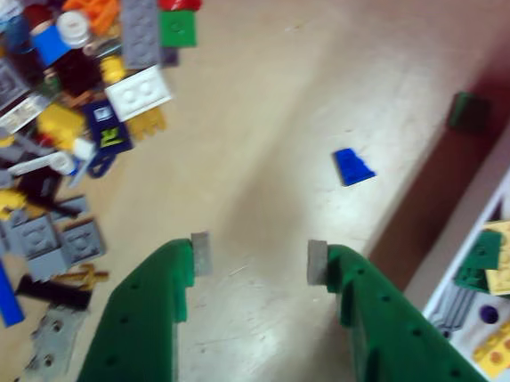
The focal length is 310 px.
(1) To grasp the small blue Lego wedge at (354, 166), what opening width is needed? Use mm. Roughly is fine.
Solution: 20 mm
